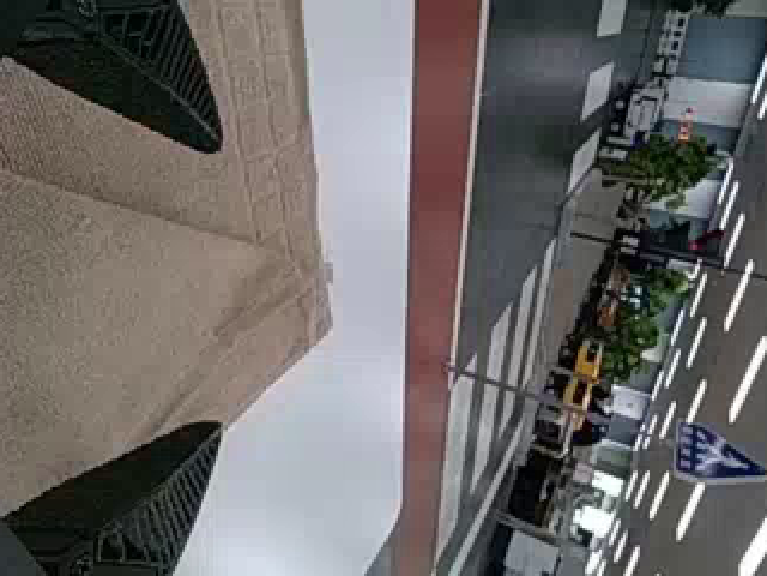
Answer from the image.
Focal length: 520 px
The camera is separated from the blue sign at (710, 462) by 2.98 metres.
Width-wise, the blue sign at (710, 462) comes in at 0.43 metres.
